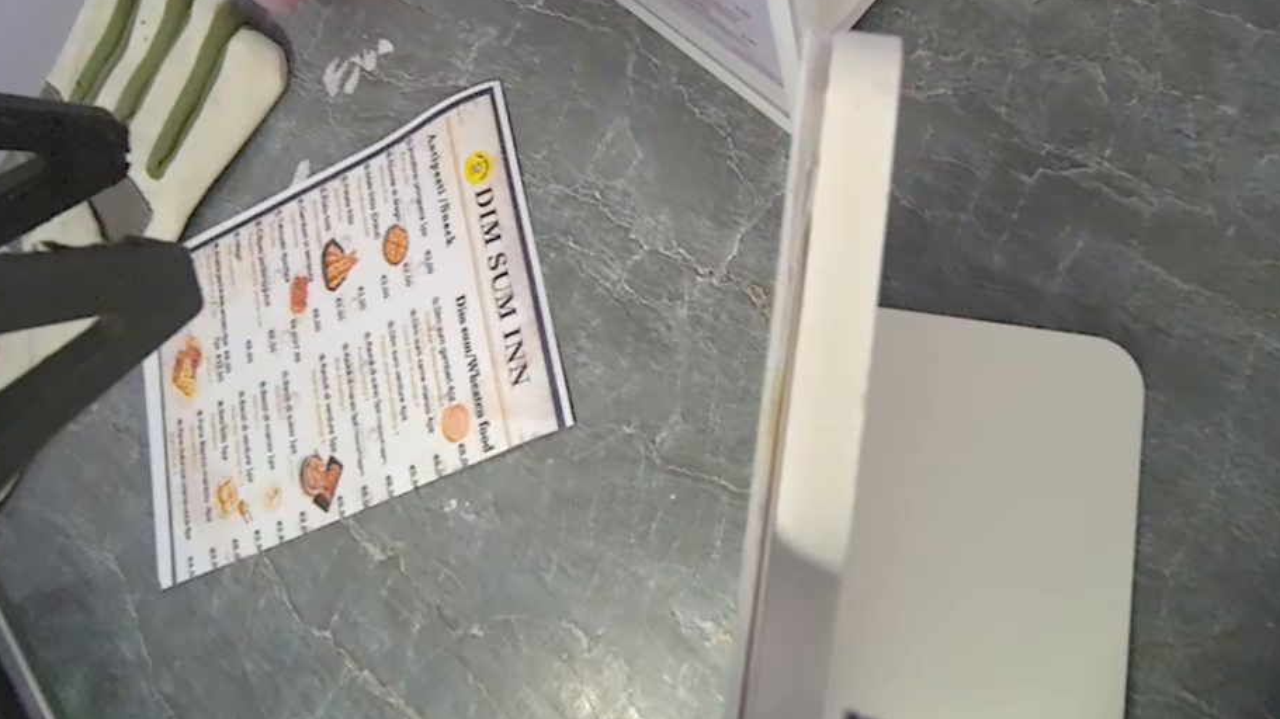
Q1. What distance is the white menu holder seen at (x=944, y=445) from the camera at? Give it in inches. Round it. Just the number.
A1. 12

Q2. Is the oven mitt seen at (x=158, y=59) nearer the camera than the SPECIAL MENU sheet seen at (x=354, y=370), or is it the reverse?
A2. SPECIAL MENU sheet

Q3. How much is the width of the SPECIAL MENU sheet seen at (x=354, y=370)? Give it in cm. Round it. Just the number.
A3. 14

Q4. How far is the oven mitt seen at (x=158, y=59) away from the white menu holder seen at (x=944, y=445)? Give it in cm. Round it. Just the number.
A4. 40

